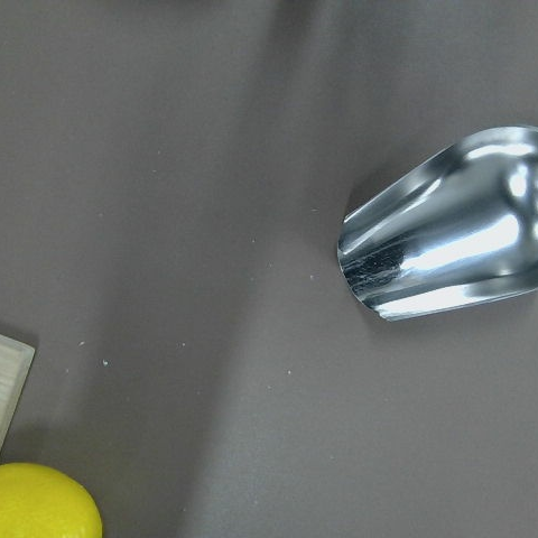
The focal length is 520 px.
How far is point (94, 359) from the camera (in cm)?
33.1
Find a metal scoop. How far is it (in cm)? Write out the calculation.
Pixel: (471, 223)
Opposite edges: (486, 131), (519, 295)
Size in the image = sqrt((519 - 486)^2 + (295 - 131)^2) = 167 px
True size ≈ 10.1 cm
Distance from the camera = focal length * true size / size in the image = 520 * 10.1 / 167 = 31.4 cm
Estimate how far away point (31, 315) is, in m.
0.331
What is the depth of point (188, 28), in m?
0.329
